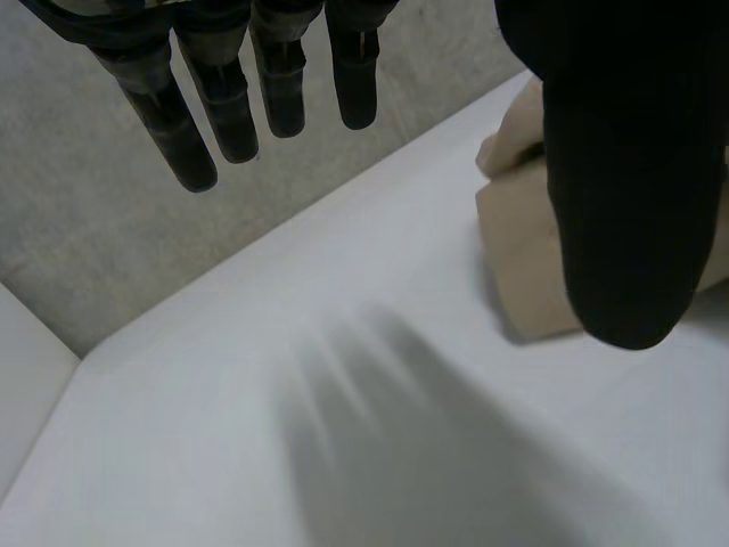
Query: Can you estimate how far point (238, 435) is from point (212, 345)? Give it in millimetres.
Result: 149
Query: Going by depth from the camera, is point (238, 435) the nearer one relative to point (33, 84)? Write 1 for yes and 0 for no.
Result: 1
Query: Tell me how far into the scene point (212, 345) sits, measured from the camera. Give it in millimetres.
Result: 386
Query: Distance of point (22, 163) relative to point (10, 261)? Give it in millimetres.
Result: 124
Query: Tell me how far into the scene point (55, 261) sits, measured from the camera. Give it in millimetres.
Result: 574
